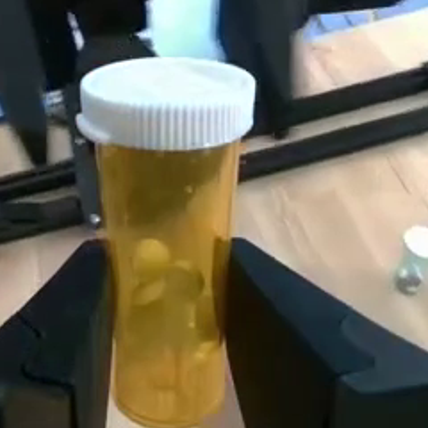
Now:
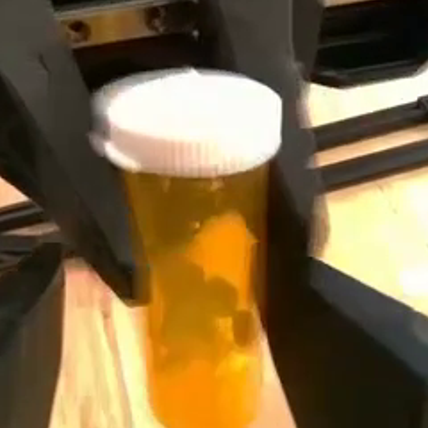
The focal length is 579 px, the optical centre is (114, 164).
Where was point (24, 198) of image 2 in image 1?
[26, 167]
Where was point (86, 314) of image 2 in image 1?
hidden
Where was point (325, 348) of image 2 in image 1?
on the gripper
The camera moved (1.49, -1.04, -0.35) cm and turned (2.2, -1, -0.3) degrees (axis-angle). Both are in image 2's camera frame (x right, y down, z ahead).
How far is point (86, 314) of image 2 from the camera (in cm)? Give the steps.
In image 1: hidden, so can't triangulate
Estimated depth ≈ 53.1 cm
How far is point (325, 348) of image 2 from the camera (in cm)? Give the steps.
In image 1: it moves with the camera, so can't triangulate
Estimated depth ≈ 7.8 cm
